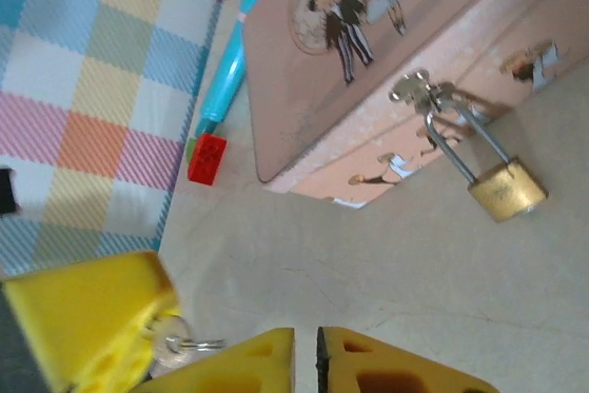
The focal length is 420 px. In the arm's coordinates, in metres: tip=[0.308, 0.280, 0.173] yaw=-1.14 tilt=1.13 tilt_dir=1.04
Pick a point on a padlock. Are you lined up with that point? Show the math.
Padlock: at (506, 190)
Where the gripper would land, going straight down: (582, 351)
Gap right in the image ≈ -0.011 m
Gap up in the image ≈ 0.078 m
Image right, in the arm's axes = (cos(yaw), sin(yaw)) = (cos(-1.14), sin(-1.14)) = (0.418, -0.909)
Image up, in the arm's axes = (-sin(yaw), cos(yaw)) = (0.909, 0.418)
Move = gap right × image right + gap up × image up = -0.011 × (0.418, -0.909) + 0.078 × (0.909, 0.418) = (0.066, 0.043) m
Target = tip + move = (0.308, 0.280) + (0.066, 0.043) = (0.374, 0.323) m
Length of the move = √(0.066² + 0.043²) = 0.079 m
Lined up (within 0.02 m)? 0.079 ≥ 0.02, so no
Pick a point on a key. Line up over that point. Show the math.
Key: at (169, 338)
Where the gripper would land, going straight down: (582, 351)
Gap right in the image ≈ -0.057 m
Gap up in the image ≈ 0.004 m
Image right, in the arm's axes = (cos(yaw), sin(yaw)) = (cos(-1.14), sin(-1.14)) = (0.418, -0.909)
Image up, in the arm's axes = (-sin(yaw), cos(yaw)) = (0.909, 0.418)
Move = gap right × image right + gap up × image up = -0.057 × (0.418, -0.909) + 0.004 × (0.909, 0.418) = (-0.020, 0.053) m
Target = tip + move = (0.308, 0.280) + (-0.020, 0.053) = (0.288, 0.333) m
Length of the move = √((-0.020)² + 0.053²) = 0.057 m
Lined up to begin with (within 0.02 m)? 0.057 ≥ 0.02, so no
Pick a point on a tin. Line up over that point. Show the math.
Tin: at (411, 56)
Where the gripper would land, going straight down: (582, 351)
Gap right in the image ≈ -0.012 m
Gap up in the image ≈ 0.130 m
Image right, in the arm's axes = (cos(yaw), sin(yaw)) = (cos(-1.14), sin(-1.14)) = (0.418, -0.909)
Image up, in the arm's axes = (-sin(yaw), cos(yaw)) = (0.909, 0.418)
Move = gap right × image right + gap up × image up = -0.012 × (0.418, -0.909) + 0.130 × (0.909, 0.418) = (0.113, 0.065) m
Target = tip + move = (0.308, 0.280) + (0.113, 0.065) = (0.421, 0.345) m
Length of the move = √(0.113² + 0.065²) = 0.130 m
Lined up to begin with (within 0.02 m)? 0.130 ≥ 0.02, so no
